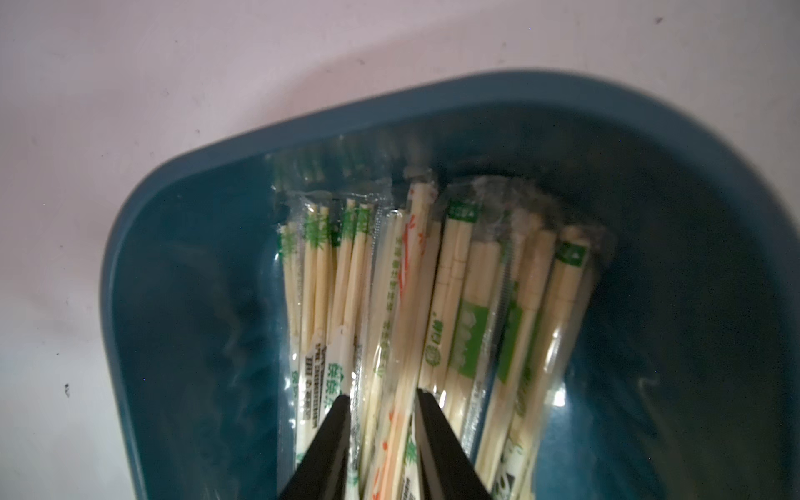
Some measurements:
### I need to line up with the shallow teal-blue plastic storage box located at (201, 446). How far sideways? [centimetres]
7.8 to the left

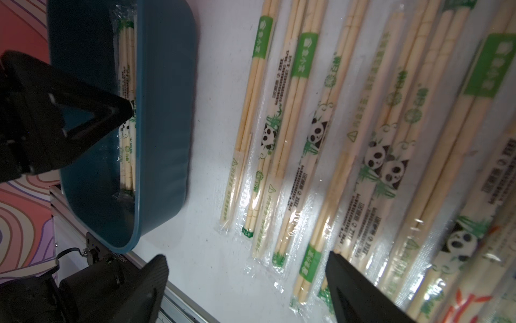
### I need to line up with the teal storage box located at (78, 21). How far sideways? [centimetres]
20.0 to the left

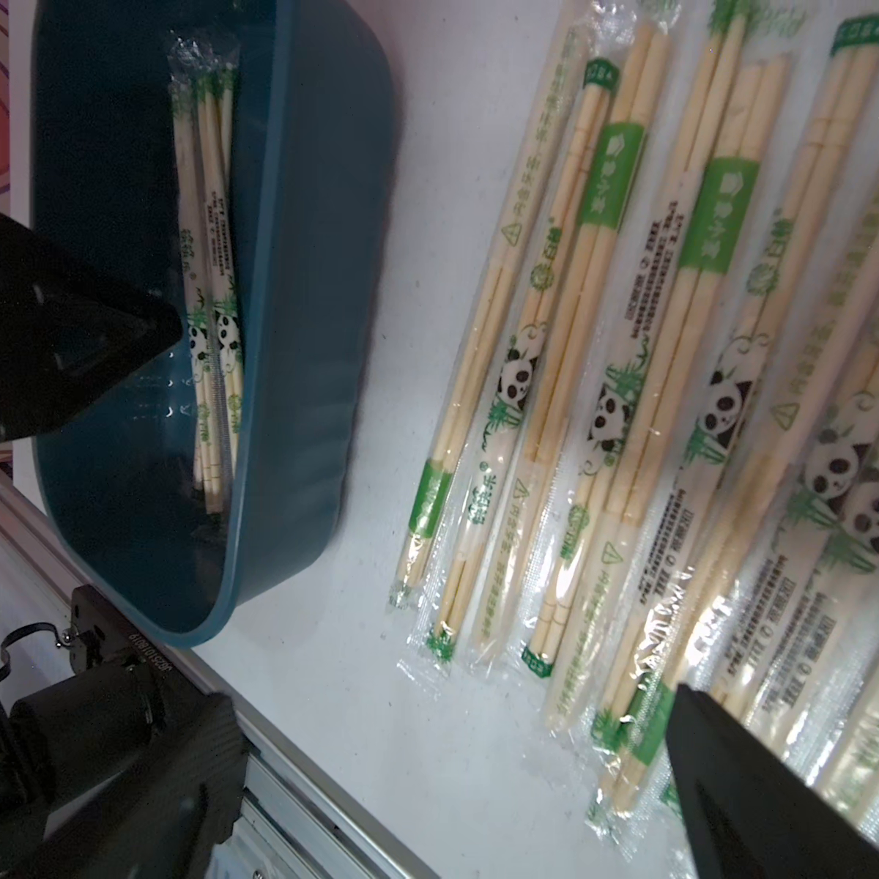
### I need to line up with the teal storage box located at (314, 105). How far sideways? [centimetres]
4.7 to the left

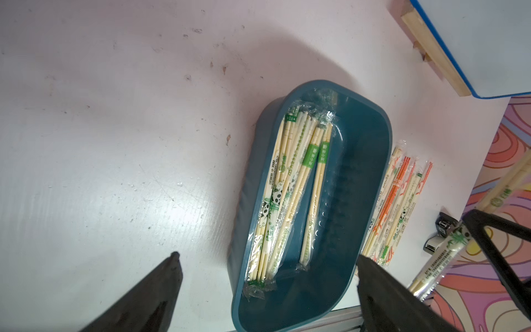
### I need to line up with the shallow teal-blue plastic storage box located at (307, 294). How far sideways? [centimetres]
5.6 to the right

